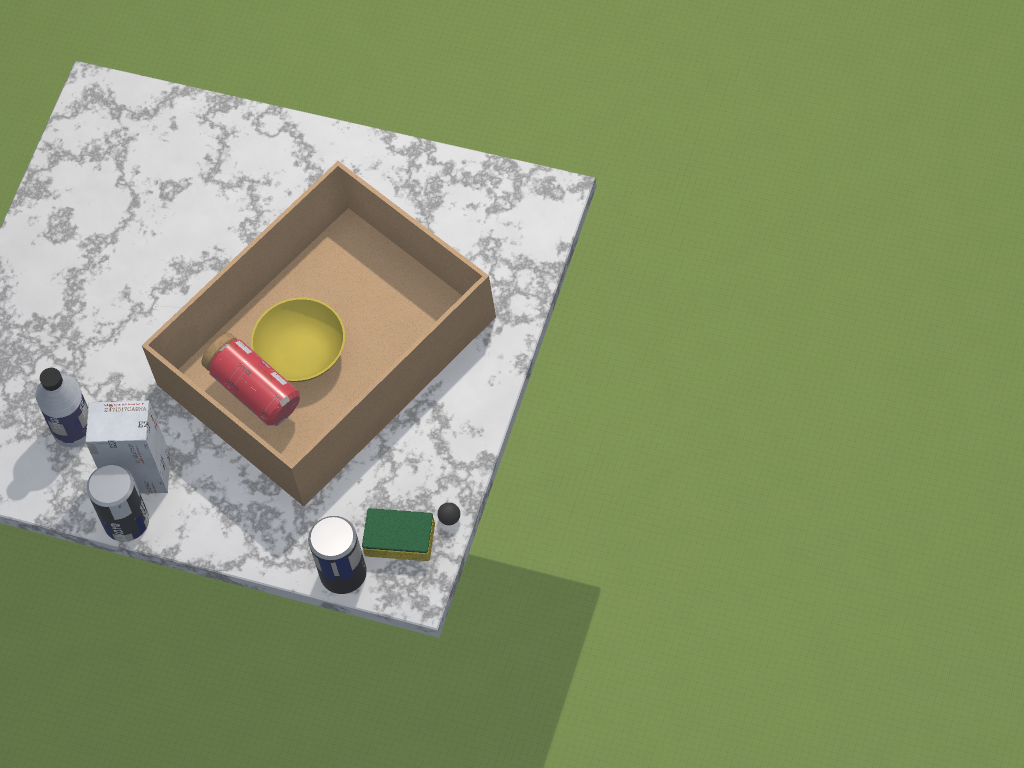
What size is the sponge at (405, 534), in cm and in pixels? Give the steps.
Physical span ≈ 9.5 cm
Endpoints: (364, 531), (432, 537)
Apparent span = √((432 − 364)² + (537 − 531)²) = 68 px
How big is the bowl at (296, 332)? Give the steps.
Physical span ≈ 12.5 cm
Endpoints: (269, 308), (332, 364)
Apparent span = √((332 − 269)² + (364 − 308)²) = 84 px
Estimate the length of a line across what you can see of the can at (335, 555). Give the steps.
Physical span ≈ 6.4 cm
Endpoints: (315, 562), (360, 547)
Apparent span = √((360 − 315)² + (562 − 547)²) = 47 px
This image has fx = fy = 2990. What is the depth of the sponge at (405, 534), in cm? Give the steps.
Distance from the camera = focal length × physical span / apparent span = 2990 × 9.5 / 68 = 417.7 cm
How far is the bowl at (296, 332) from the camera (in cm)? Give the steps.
Distance from the camera = focal length × physical span / apparent span = 2990 × 12.5 / 84 = 444.9 cm
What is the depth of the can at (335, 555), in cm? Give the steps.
Distance from the camera = focal length × physical span / apparent span = 2990 × 6.4 / 47 = 407.1 cm
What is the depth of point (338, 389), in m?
4.299
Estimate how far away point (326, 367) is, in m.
4.297
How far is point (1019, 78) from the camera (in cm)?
544.4
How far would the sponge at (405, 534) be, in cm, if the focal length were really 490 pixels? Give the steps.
Distance from the camera = focal length × physical span / apparent span = 490 × 9.5 / 68 = 68.5 cm
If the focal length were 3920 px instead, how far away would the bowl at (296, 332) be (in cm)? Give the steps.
Distance from the camera = focal length × physical span / apparent span = 3920 × 12.5 / 84 = 583.3 cm
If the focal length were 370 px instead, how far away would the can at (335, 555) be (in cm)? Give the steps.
Distance from the camera = focal length × physical span / apparent span = 370 × 6.4 / 47 = 50.4 cm
